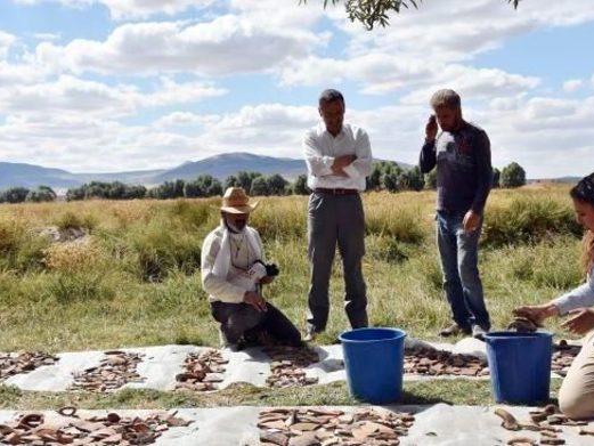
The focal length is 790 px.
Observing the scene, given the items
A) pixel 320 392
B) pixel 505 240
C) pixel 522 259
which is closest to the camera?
pixel 320 392

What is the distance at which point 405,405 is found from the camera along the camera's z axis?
4208mm

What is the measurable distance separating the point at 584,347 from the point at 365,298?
2022 millimetres

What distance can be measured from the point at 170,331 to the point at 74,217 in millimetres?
8982

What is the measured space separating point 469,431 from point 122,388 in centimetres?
227

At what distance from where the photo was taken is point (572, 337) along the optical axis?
18.9 feet

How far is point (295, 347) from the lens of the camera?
566 centimetres

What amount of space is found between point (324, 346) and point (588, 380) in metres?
2.24

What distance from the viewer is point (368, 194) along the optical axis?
1901cm

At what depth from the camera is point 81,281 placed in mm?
8552

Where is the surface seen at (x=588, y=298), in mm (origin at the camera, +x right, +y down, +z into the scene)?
(1476, 381, 4020)

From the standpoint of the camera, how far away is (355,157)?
18.5ft

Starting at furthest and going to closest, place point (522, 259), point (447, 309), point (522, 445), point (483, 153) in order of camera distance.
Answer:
point (522, 259), point (447, 309), point (483, 153), point (522, 445)

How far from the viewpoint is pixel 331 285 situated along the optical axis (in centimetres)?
883

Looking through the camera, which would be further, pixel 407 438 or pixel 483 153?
pixel 483 153

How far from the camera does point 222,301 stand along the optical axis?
18.4 feet

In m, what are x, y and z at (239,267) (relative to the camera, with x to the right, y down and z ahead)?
(-0.41, 0.32, 5.66)

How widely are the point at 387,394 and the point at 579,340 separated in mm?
1965

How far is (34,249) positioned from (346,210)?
6477 mm

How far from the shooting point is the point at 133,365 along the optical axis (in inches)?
214

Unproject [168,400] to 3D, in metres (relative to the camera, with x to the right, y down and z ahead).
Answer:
(-0.74, 1.02, 4.52)

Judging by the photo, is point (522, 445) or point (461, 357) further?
point (461, 357)

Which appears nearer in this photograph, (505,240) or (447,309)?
(447,309)
